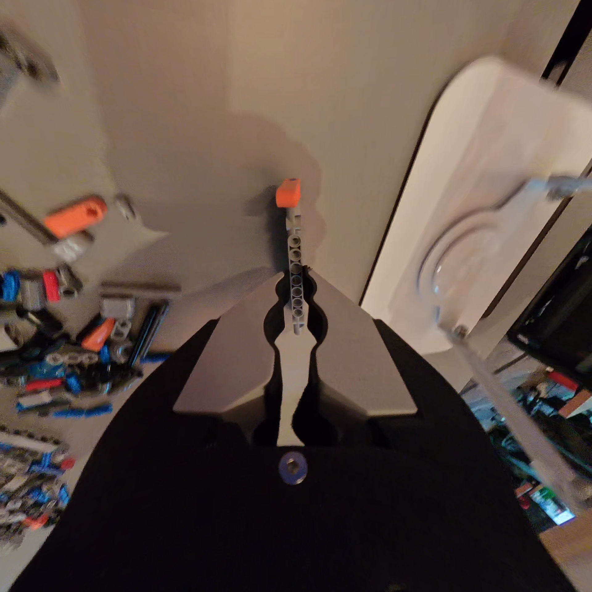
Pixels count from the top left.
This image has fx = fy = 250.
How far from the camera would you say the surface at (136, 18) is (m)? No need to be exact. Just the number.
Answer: 0.09
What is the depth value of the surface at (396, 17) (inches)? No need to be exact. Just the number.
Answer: 4
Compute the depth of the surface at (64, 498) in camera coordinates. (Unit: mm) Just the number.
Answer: 209
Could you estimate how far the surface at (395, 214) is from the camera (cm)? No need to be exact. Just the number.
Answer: 16
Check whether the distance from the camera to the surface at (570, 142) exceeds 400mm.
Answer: No.
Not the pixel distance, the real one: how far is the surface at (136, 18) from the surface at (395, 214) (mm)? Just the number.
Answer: 151
